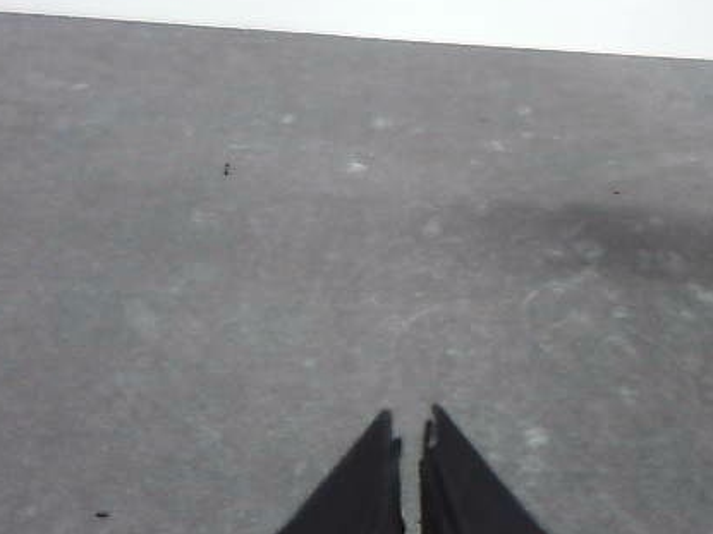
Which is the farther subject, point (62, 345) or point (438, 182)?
point (438, 182)

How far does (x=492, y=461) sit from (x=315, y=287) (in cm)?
12.8

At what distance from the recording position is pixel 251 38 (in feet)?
2.268

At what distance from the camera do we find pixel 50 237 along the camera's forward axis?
15.62 inches

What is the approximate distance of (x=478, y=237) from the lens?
419 millimetres

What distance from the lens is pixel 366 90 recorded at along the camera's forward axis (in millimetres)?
601

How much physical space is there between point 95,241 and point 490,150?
0.260 meters

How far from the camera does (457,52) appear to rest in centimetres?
70.1

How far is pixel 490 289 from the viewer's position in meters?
0.379

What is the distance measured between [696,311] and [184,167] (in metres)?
0.297

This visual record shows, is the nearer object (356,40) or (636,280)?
(636,280)

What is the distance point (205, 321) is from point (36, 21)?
0.467 m

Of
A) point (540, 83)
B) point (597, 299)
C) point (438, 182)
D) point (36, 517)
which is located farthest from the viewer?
point (540, 83)

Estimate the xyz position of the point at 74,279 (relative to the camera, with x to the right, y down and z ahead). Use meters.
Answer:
(-0.128, 0.005, 0.369)

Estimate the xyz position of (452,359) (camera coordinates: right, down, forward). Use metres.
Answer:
(0.041, 0.040, 0.331)

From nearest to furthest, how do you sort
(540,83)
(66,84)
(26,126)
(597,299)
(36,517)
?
(36,517) < (597,299) < (26,126) < (66,84) < (540,83)

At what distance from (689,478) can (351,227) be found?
0.694ft

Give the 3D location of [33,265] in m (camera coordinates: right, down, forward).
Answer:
(-0.150, -0.001, 0.377)

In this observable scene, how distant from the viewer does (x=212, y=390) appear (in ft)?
1.015

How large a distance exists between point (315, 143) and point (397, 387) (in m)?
0.240

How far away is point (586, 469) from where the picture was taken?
28.2 cm

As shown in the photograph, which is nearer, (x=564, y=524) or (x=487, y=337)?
(x=564, y=524)

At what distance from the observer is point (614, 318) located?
0.364 m
